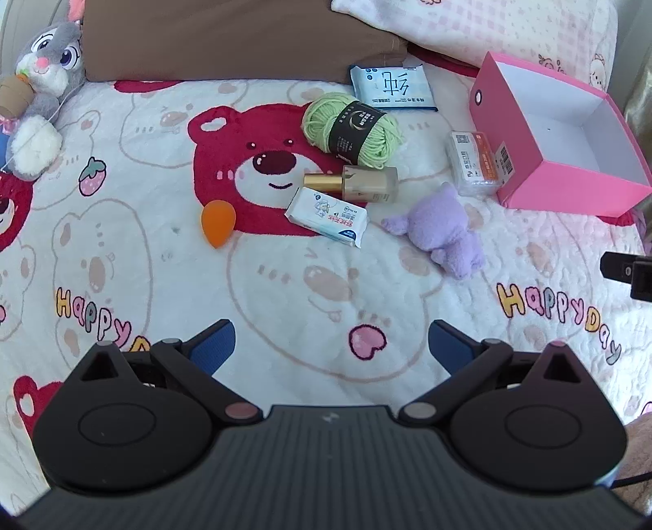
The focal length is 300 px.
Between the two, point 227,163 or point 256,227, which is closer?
point 256,227

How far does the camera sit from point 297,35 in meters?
0.368

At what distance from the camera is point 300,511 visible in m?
0.035

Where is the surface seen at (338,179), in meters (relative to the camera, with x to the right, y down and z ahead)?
(0.011, -0.084, 0.348)

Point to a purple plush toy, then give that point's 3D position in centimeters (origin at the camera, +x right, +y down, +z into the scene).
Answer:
(442, 232), at (12.1, -2.0, 30.7)

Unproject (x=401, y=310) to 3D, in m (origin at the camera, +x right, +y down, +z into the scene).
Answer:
(0.076, 0.061, 0.308)

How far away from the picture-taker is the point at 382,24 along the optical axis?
35.6 cm

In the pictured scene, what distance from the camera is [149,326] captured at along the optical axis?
0.289 m

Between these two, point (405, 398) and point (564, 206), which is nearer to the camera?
point (405, 398)

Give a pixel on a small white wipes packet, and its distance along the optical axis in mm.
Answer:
(327, 217), 332 mm

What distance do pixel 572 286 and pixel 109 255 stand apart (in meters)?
0.619

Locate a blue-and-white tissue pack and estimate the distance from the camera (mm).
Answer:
(391,87), 395 mm

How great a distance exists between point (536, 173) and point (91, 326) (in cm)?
55.5

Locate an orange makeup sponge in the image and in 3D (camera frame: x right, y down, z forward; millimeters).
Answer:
(219,223), at (-121, -31, 321)

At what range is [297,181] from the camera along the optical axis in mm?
367

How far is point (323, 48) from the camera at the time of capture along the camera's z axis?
38.0 cm

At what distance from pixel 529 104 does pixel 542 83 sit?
5.6 centimetres

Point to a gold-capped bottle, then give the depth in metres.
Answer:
[359,184], 0.341 metres

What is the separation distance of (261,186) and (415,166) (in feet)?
0.655

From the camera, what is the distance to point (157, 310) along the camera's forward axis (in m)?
0.298

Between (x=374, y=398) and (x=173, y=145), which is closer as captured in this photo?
(x=374, y=398)

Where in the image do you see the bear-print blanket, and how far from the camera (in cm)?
(285, 285), 31.6 cm

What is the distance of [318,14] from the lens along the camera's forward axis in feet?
1.145
